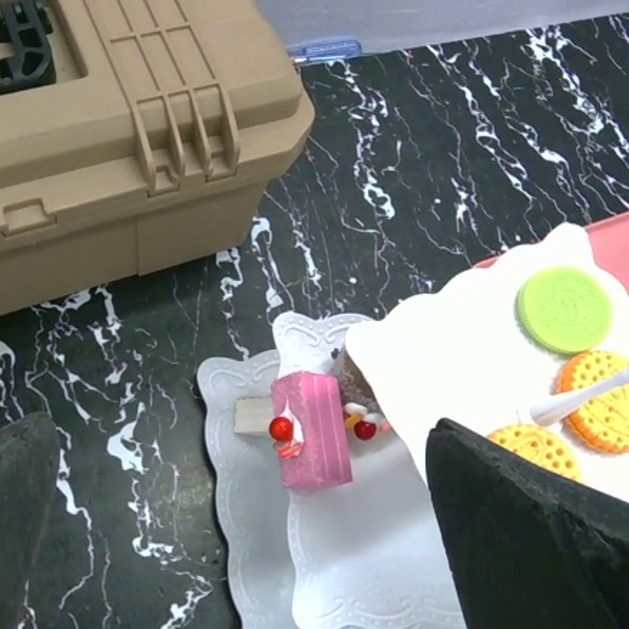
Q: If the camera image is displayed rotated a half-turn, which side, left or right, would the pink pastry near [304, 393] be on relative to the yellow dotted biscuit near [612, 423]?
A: Right.
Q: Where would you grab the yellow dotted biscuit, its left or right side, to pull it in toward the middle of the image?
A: Left.
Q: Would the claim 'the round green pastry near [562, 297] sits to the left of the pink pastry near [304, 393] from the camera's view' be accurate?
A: No.
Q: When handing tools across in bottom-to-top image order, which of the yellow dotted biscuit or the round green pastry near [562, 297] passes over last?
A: The round green pastry.
